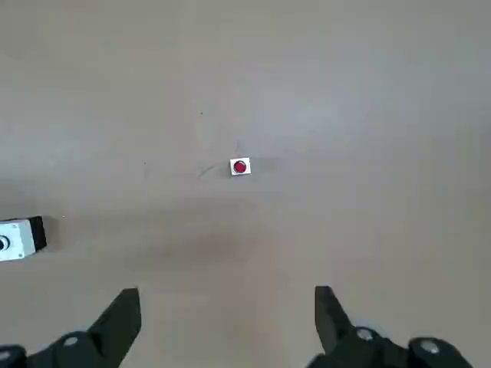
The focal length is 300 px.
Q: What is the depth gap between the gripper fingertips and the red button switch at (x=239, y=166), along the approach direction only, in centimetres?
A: Approx. 40.3 cm.
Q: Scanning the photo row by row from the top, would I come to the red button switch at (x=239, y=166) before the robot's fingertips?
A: Yes.
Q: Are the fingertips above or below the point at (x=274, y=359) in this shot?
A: Above.
